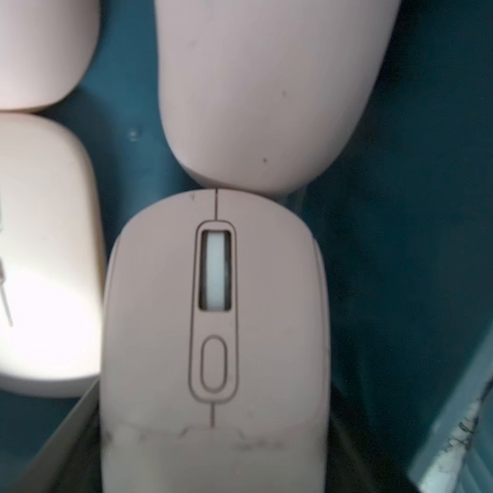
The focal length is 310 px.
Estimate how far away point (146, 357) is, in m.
0.067
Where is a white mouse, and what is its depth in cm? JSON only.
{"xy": [215, 379], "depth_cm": 6.5}
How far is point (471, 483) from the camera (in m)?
0.162
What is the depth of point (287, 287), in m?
0.072
